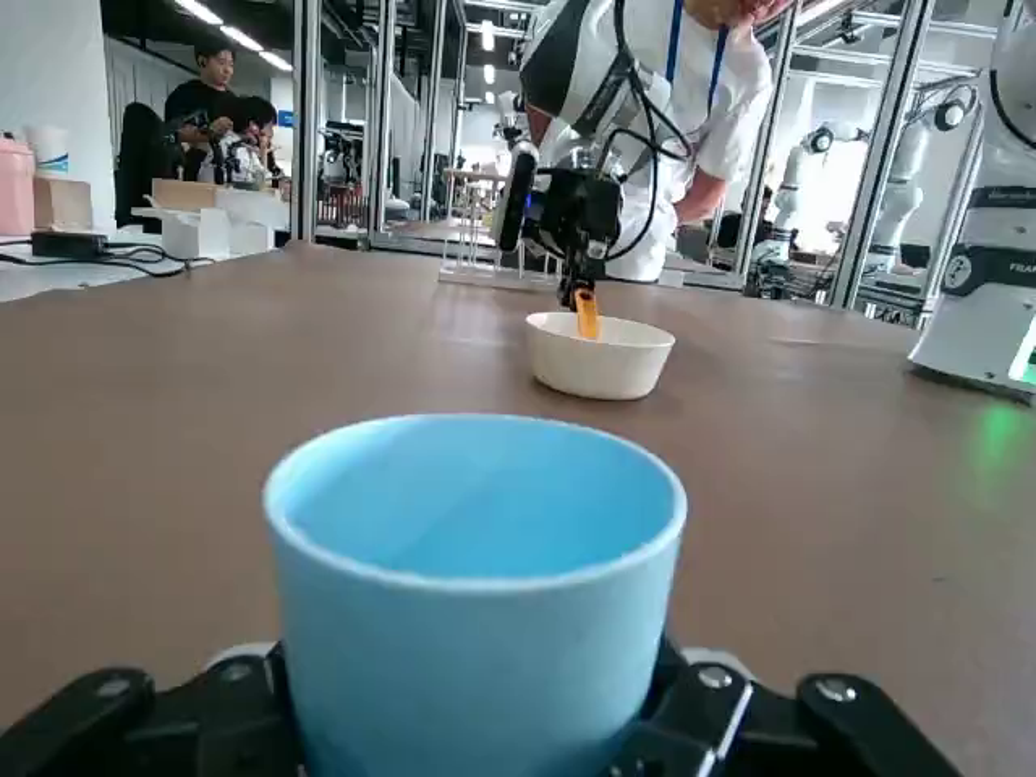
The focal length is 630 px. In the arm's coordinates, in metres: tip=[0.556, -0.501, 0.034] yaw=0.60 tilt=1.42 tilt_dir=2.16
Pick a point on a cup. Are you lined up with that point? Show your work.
Cup: pixel (475, 593)
Going straight down, the gripper lands at: (475, 725)
Error right in the picture ≈ -0.001 m
Error up in the picture ≈ -0.072 m (measured in the arm's xy plane; from this camera angle, the point appears above the landing spot)
Picture right, in the arm's axes = (cos(yaw), sin(yaw)) = (cos(0.60), sin(0.60)) = (0.825, 0.565)
Picture up, in the arm's axes = (-sin(yaw), cos(yaw)) = (-0.565, 0.825)
Move = error right · picture right + error up · picture up = -0.001 · (0.825, 0.565) + (-0.072) · (-0.565, 0.825) = (0.040, -0.060) m
New position = tip + move = (0.556, -0.501) + (0.040, -0.060) = (0.596, -0.561) m
Length of the move = √(0.040² + (-0.060)²) = 0.072 m
Lined up (within 0.02 m)? 0.072 ≥ 0.02, so no
